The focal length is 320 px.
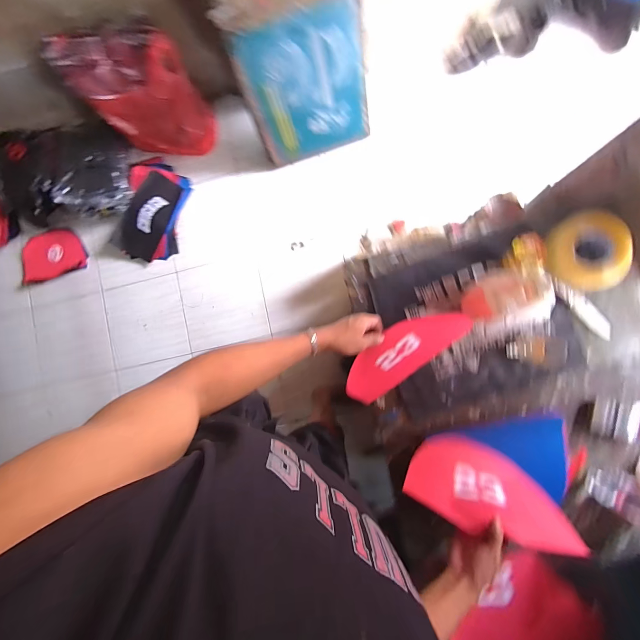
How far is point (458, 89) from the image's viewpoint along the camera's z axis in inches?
58.74

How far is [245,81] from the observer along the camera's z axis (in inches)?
44.94

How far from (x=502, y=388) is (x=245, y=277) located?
3.808 ft

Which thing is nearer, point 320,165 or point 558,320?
point 558,320

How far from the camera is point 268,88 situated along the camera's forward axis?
1.18 m

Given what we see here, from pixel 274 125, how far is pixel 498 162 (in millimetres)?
935

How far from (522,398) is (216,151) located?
1680mm

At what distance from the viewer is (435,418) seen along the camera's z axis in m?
0.77

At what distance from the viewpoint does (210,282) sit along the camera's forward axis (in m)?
1.56

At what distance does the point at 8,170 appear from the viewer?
1.56 meters

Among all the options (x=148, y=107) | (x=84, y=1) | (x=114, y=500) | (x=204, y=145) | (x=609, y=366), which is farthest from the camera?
(x=204, y=145)

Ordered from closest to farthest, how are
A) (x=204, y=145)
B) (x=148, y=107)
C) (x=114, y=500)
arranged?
(x=114, y=500), (x=148, y=107), (x=204, y=145)

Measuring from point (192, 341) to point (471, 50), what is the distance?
1800 millimetres

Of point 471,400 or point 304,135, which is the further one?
point 304,135

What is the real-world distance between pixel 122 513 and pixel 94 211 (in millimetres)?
1829

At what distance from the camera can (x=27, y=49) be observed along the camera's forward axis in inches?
47.86

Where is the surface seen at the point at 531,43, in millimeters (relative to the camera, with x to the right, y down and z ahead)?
(910, -1188, 1371)

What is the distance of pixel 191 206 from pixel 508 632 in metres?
1.84

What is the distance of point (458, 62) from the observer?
1.42 m

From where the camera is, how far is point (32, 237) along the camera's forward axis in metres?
1.69

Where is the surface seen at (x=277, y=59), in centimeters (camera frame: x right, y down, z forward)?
(-14.6, -89.3, 109.5)

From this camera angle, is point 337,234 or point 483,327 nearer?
point 483,327

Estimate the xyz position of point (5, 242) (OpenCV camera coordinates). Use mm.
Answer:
(-1652, -408, 1679)
